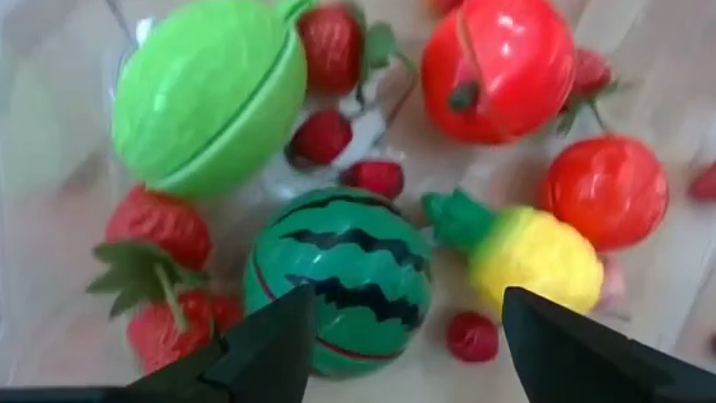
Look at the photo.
Left or right: which direction should I push the thin stem near <171, 298> to close its gap with the photo's centre line?
A) right
B) left
A) right
Which side of the frame, left or right, would you cut away to lose the thin stem near <171, 298> while keeping the striped watermelon near <340, 244>?
A) right
B) left
B) left
